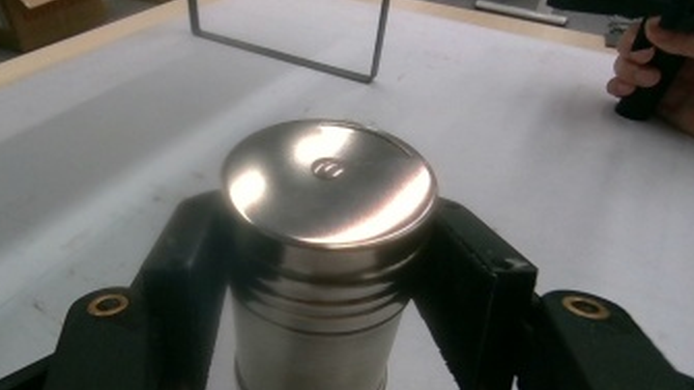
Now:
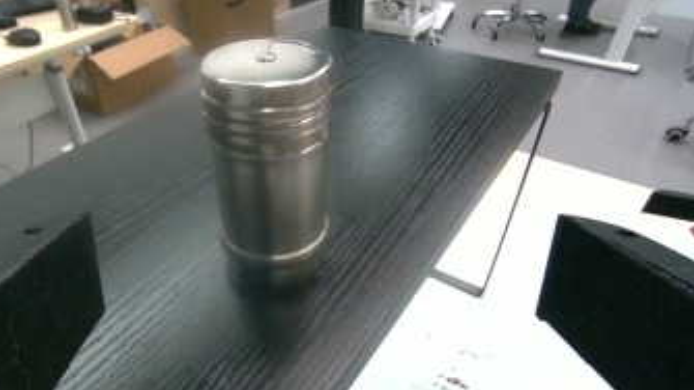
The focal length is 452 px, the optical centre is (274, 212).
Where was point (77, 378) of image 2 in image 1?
out of view
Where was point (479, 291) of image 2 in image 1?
[370, 79]
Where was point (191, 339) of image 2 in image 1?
out of view
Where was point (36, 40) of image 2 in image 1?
out of view
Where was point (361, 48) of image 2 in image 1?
out of view
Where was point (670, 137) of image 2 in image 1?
hidden
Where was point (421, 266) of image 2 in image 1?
out of view
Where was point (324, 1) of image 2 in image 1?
out of view
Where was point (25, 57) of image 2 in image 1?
out of view
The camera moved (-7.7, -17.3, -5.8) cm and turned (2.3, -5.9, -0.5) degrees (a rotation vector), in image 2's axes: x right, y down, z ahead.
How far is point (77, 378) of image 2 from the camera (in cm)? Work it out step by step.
In image 1: out of view, so can't triangulate
Estimated depth ≈ 14.3 cm
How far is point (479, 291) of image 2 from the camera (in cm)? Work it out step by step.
In image 1: (370, 79)
Lens distortion: small
Corrected for the turn = (370, 79) rotated by (-2.3, 5.9, 0.5) degrees = (420, 96)
Parallax in y = 96 - 291 = -195 px
Pixels from centre = 96 - 212 = -116 px
Depth = (focal length * move down - pixels from centre * move ahead) / parallax = (452 * (-17.3) - (-116) * (-5.8)) / (-195) = (-7819.6 - 672.8) / (-195) = -8492.4 / (-195) = 43.6 cm
